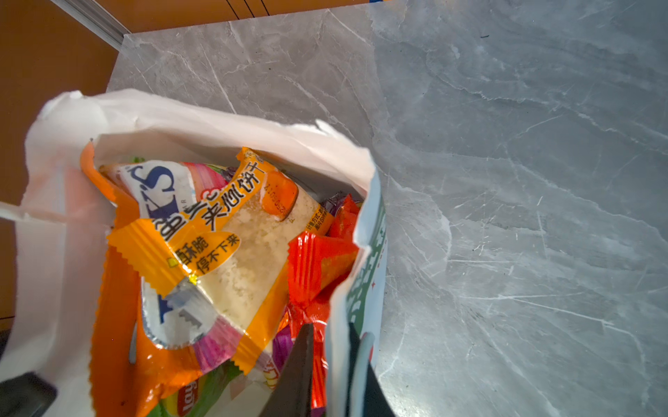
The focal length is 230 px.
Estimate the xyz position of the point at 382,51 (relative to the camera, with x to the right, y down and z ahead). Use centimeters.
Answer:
(8.8, -22.2, 36.8)

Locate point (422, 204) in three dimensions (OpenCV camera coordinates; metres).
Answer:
(0.125, 0.004, 0.306)

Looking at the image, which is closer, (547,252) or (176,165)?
(176,165)

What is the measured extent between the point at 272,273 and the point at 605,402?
0.35 m

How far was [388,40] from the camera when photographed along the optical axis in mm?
369

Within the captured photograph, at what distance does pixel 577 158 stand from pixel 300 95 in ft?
1.24

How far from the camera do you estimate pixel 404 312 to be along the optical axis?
0.29 meters

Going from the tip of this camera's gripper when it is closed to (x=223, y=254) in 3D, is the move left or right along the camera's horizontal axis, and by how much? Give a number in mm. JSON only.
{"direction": "left", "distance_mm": 46}

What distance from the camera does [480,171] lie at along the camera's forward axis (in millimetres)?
296

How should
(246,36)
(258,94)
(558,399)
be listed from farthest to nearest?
(246,36), (258,94), (558,399)

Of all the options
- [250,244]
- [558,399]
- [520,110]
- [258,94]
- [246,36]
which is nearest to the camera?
[250,244]

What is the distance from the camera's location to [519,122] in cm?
29.6

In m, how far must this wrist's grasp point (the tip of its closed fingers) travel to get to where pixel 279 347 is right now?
0.04

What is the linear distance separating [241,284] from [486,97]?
36.6 centimetres

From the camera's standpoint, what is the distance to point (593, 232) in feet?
0.84

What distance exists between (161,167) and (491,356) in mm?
346

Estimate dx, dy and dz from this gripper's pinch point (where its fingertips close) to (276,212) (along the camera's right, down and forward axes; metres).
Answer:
(-0.025, -0.045, 0.030)

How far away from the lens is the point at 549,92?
0.29 meters

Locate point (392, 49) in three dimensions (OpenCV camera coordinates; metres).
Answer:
(0.103, -0.222, 0.364)

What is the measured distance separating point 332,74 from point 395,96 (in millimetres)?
112

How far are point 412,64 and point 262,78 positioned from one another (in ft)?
0.83

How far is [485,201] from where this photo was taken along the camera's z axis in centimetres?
28.8

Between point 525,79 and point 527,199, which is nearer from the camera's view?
point 527,199

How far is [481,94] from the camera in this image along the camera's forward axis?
0.32 m

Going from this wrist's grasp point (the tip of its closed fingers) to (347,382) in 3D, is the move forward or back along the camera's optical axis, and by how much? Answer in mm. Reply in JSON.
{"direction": "back", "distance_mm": 31}

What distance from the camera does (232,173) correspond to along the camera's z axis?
129 millimetres

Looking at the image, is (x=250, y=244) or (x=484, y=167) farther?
(x=484, y=167)
